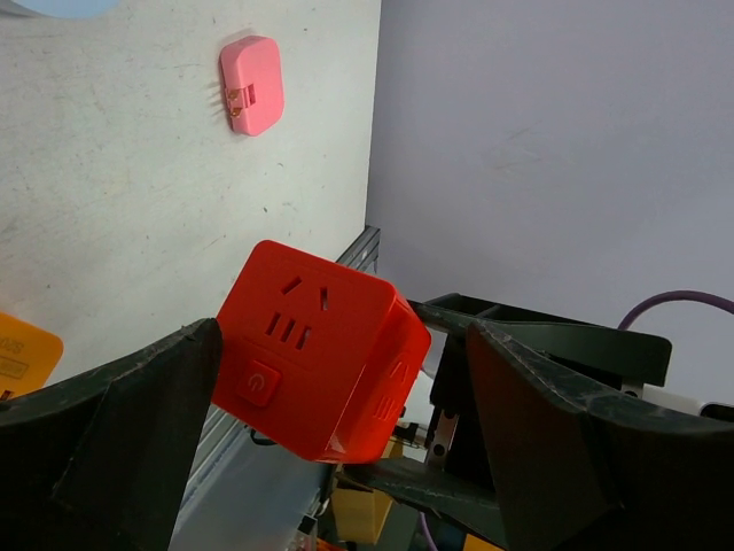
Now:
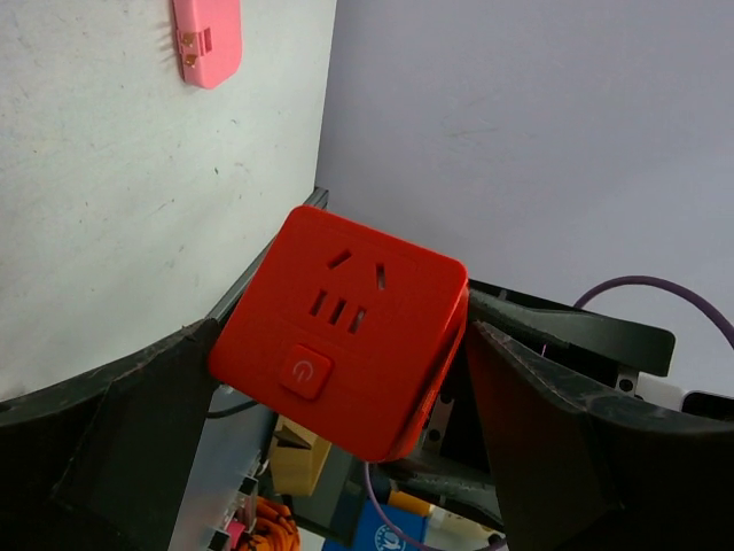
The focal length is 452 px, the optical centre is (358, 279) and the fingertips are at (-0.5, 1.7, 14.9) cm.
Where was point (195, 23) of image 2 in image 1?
[240, 81]
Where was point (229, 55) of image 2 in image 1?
[272, 106]
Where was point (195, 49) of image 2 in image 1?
[240, 103]
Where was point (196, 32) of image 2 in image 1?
[241, 88]
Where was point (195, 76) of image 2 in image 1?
[241, 125]
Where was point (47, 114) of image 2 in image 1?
[116, 162]
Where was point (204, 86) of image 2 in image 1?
[250, 134]
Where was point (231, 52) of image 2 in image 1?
[273, 103]
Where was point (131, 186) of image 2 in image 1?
[186, 222]
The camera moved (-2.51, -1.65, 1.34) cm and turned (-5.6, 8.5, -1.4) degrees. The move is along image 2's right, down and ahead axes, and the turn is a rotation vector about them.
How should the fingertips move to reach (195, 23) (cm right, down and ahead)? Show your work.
Match in image 1: (240, 81)
Lens distortion: small
With the camera's turn undone = (240, 81) rotated by (5.6, -8.5, 1.4) degrees = (163, 9)
Disparity in x = 163 - 195 = -32 px
Pixels from centre = 163 - 358 = -195 px
Depth = (focal length · move right - pixels from centre · move ahead) / disparity = (452 · (-2.51) - (-195) · 1.34) / (-32) = (-1134.52 - (-261.3)) / (-32) = -873.22 / (-32) = 27.3 cm
Right of the camera ≈ -9.9 cm
Down from the camera ≈ -15.7 cm
From the fingertips = (right, down, depth) - fingertips = (-9.9, -15.7, 27.3) - (-0.5, 1.7, 14.9) = (-9.4, -17.4, 12.4) cm
Between the fingers? no
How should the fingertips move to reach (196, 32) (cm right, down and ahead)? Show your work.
Match in image 1: (241, 88)
Lens distortion: small
With the camera's turn undone = (241, 88) rotated by (5.6, -8.5, 1.4) degrees = (164, 17)
Disparity in x = 164 - 196 = -32 px
Pixels from centre = 164 - 358 = -194 px
Depth = (focal length · move right - pixels from centre · move ahead) / disparity = (452 · (-2.51) - (-194) · 1.34) / (-32) = (-1134.52 - (-259.96)) / (-32) = -874.56 / (-32) = 27.3 cm
Right of the camera ≈ -9.9 cm
Down from the camera ≈ -15.2 cm
From the fingertips = (right, down, depth) - fingertips = (-9.9, -15.2, 27.3) - (-0.5, 1.7, 14.9) = (-9.4, -16.9, 12.4) cm
Between the fingers? no
